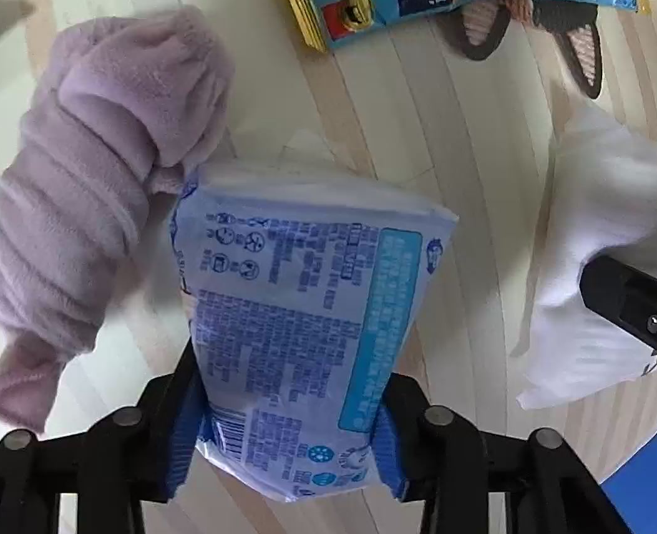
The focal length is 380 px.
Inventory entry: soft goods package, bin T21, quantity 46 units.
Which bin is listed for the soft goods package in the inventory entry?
The soft goods package is listed in bin T21.

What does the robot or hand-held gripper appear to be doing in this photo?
It seems to be gripping a printed plastic-wrapped package to pick it up or put it down.

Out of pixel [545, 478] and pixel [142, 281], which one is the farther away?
From the camera's viewpoint, the farther of pixel [545, 478] and pixel [142, 281] is pixel [142, 281].

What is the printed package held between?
The two gripper jaws

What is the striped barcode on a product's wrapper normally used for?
It is scanned to identify the product, such as at a checkout.

